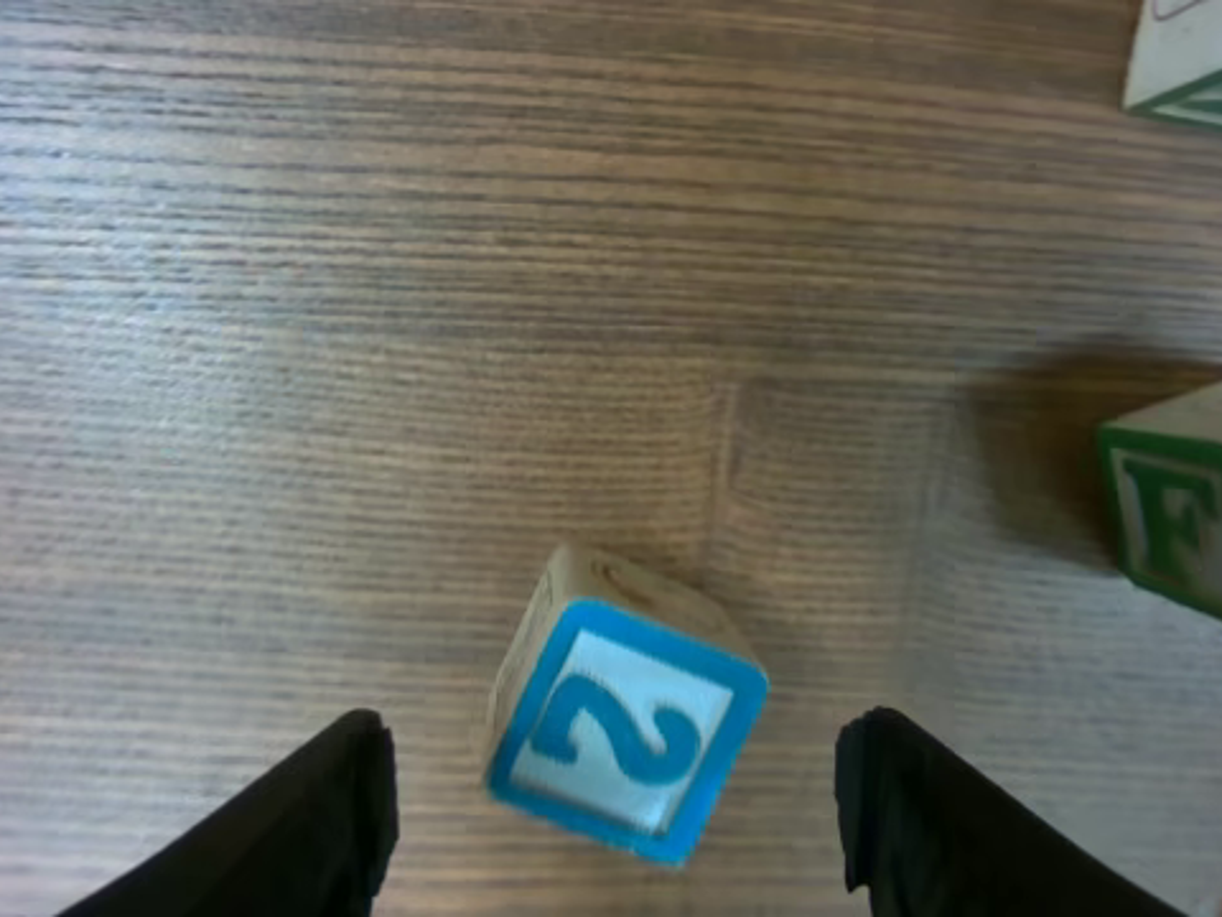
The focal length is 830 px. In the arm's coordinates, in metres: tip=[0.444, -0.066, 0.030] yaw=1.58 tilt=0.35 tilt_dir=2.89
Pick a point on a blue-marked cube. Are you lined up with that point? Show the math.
Blue-marked cube: at (632, 686)
Going straight down, the gripper lands at: (616, 717)
Gap right in the image ≈ 0.002 m
Gap up in the image ≈ 0.004 m
Image right, in the arm's axes = (cos(yaw), sin(yaw)) = (cos(1.58), sin(1.58)) = (-0.009, 1.000)
Image up, in the arm's axes = (-sin(yaw), cos(yaw)) = (-1.000, -0.009)
Move = gap right × image right + gap up × image up = 0.002 × (-0.009, 1.000) + 0.004 × (-1.000, -0.009) = (-0.004, 0.002) m
Target = tip + move = (0.444, -0.066) + (-0.004, 0.002) = (0.440, -0.064) m
Length of the move = √((-0.004)² + 0.002²) = 0.004 m
Lined up (within 0.02 m)? 0.004 < 0.02, so yes
